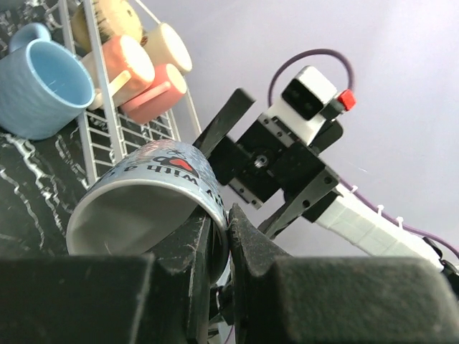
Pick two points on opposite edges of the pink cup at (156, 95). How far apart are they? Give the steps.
Physical size ≈ 12.0 cm
Opposite edges: (134, 120), (179, 70)
Apparent size = √((179 − 134)² + (120 − 70)²) = 67 px
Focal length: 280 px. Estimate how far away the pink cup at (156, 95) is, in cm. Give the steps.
Distance = focal length × physical size / apparent size = 280 × 12.0 / 67 = 50.1 cm
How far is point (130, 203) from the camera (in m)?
0.153
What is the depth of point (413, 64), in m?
0.587
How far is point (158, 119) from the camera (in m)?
0.674
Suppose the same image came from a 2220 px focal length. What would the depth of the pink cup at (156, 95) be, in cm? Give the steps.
Distance = focal length × physical size / apparent size = 2220 × 12.0 / 67 = 397.6 cm
